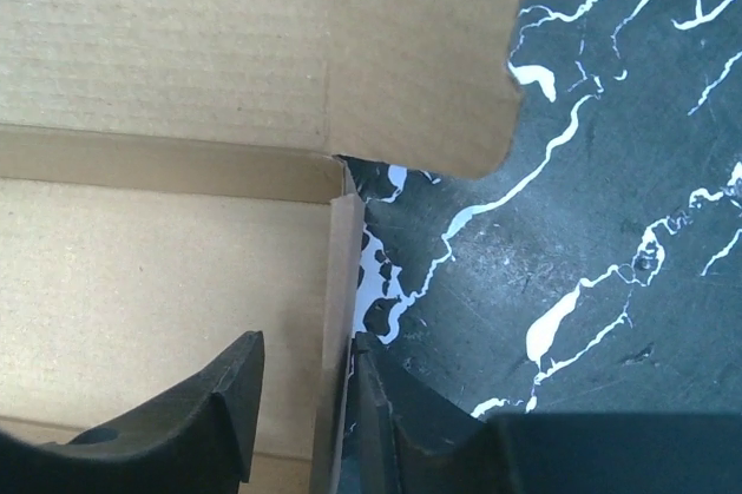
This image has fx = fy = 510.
[INFO] the box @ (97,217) L/R of the jaws: Left
[INFO] the box depth value: 17.8 cm
